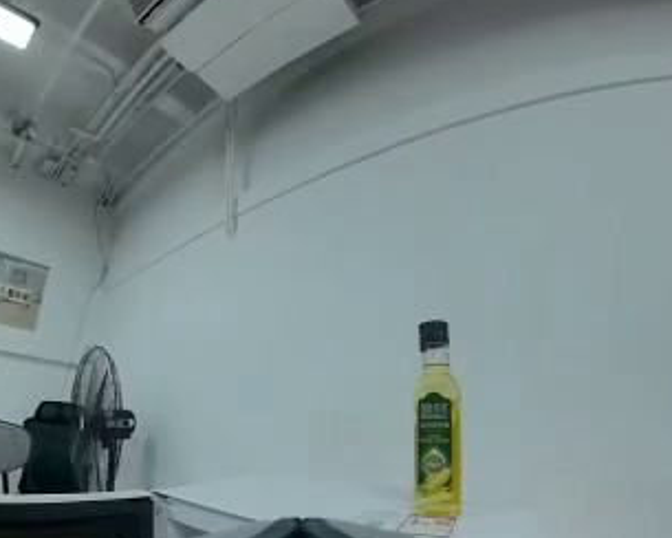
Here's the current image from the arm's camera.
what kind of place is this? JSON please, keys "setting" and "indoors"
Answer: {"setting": "plain workspace or office-like room", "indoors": true}
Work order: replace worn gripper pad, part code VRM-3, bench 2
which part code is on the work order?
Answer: VRM-3
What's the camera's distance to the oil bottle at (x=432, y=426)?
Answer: 11.9 inches
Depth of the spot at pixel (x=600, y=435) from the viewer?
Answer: 24.7 inches
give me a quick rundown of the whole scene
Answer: A bottle of yellow liquid with a green label and black cap stands on a white surface in front of a plain pale wall. Off to the left there's a fan with a round wire guard next to a dark chair. Pipes and a light run along the ceiling, and the view is distorted by a wide-angle lens.
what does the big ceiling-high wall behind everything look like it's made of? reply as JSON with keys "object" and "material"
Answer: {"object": "wall", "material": "smooth painted plaster or panel"}
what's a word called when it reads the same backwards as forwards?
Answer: It's called a palindrome, like "level".
